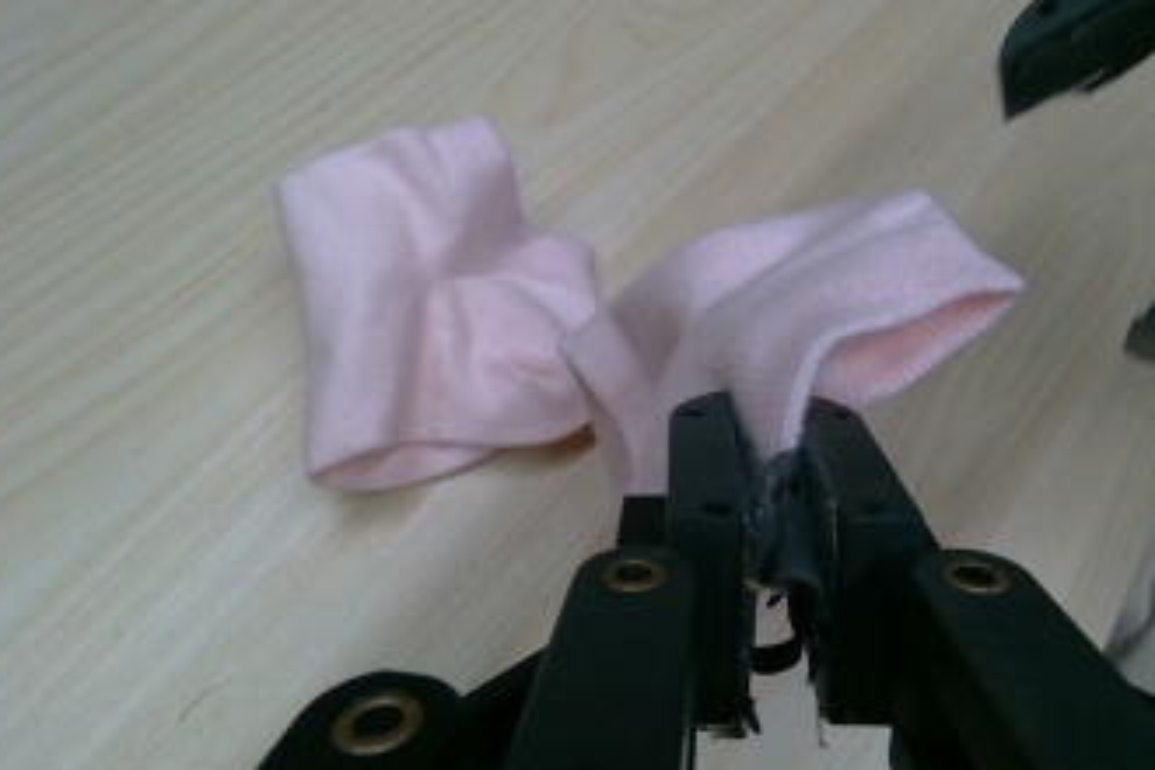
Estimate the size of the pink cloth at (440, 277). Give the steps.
Real size ≈ 9.0 cm
Edge pixels: (423, 129), (462, 463)
Apparent size = sqrt((462 - 423)^2 + (463 - 129)^2) = 336 px
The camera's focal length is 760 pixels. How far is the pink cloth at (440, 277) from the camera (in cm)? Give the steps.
Depth = focal length * real size / apparent size = 760 * 9.0 / 336 = 20.4 cm
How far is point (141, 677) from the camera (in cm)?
17.4
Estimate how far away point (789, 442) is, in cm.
9.2
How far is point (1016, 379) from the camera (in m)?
0.253
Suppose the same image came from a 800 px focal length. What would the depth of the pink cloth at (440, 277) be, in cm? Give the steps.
Depth = focal length * real size / apparent size = 800 * 9.0 / 336 = 21.4 cm
